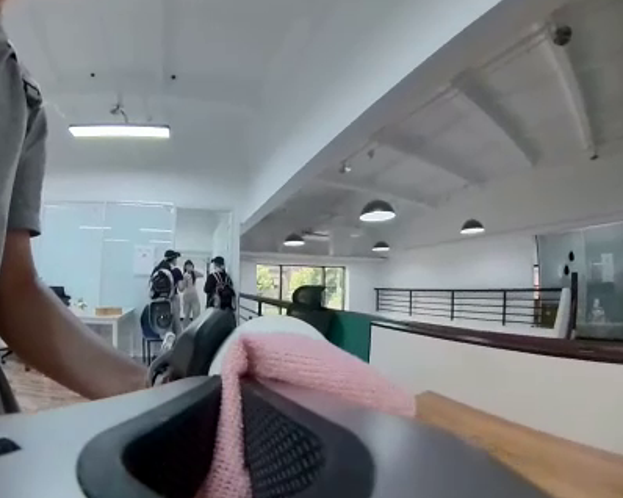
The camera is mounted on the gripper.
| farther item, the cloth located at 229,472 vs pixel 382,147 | pixel 382,147 |
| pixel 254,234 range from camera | 551 cm |
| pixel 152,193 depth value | 293 cm |
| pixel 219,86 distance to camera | 266 cm |
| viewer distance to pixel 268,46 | 224 cm |
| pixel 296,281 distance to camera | 595 cm |
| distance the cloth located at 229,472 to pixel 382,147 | 452 cm |
